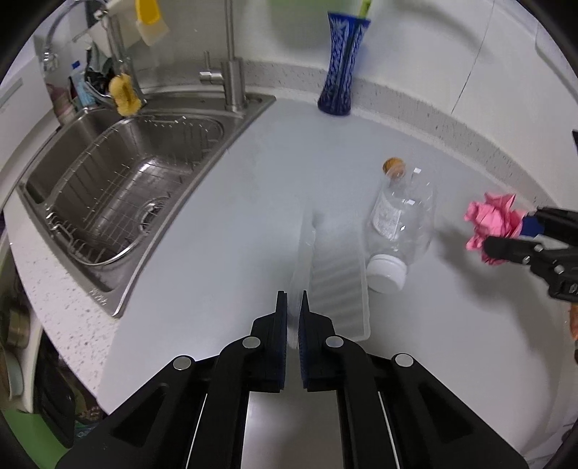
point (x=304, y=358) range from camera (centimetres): 7
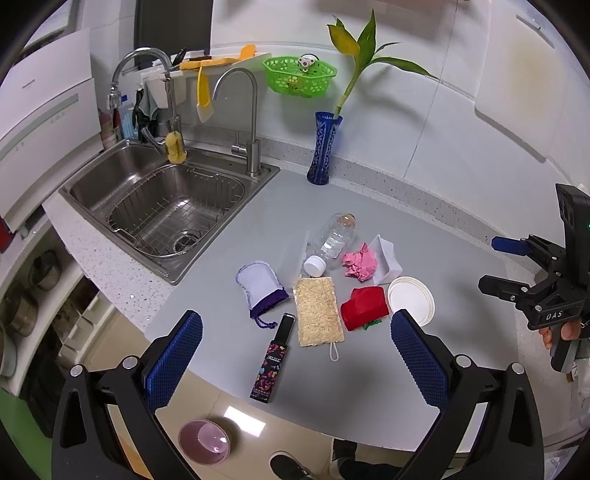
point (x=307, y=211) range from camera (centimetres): 47
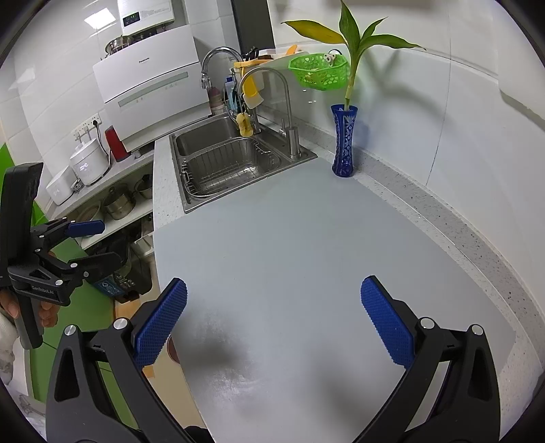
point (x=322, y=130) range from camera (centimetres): 58
